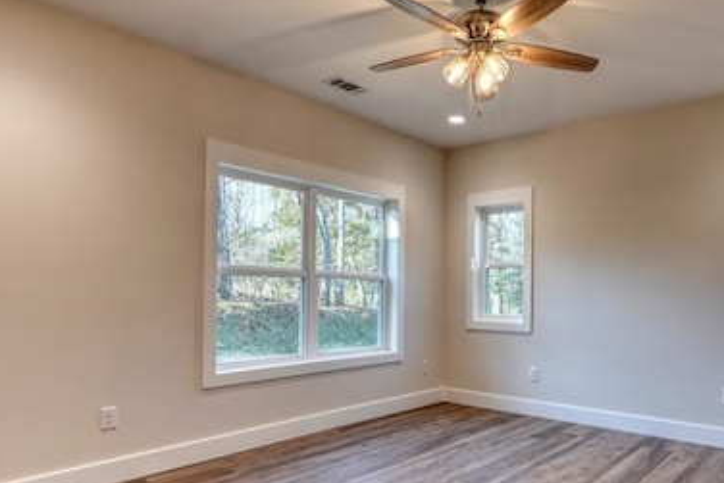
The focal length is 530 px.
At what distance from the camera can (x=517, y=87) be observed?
3.87 meters

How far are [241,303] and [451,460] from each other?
6.19 feet

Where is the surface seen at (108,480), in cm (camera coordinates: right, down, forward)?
(-143, 139, 326)

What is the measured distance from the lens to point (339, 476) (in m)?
3.24

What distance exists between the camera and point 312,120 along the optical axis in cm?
445

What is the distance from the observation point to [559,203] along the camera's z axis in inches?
182

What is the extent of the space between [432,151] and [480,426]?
275 cm

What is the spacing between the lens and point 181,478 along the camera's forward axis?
11.0 feet

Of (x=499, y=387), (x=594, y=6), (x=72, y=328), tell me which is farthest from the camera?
(x=499, y=387)

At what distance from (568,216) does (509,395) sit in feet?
5.83

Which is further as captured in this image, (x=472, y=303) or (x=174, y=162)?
(x=472, y=303)

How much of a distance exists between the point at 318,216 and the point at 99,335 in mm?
1873

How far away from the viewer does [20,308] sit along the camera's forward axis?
10.1 ft

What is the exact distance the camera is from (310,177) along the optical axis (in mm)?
4378

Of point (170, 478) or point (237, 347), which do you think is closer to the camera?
point (170, 478)

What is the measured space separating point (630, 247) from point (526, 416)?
5.84 ft

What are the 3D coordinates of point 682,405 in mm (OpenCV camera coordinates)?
(2477, 1261, 3665)

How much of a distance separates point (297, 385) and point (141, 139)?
201 centimetres

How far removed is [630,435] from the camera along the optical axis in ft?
12.5

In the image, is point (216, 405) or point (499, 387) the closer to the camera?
point (216, 405)

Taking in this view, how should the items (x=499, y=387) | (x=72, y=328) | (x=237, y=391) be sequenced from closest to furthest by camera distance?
1. (x=72, y=328)
2. (x=237, y=391)
3. (x=499, y=387)

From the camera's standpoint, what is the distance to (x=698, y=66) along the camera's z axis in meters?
3.28

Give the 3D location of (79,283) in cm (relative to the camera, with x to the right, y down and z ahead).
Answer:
(-153, 26, 328)
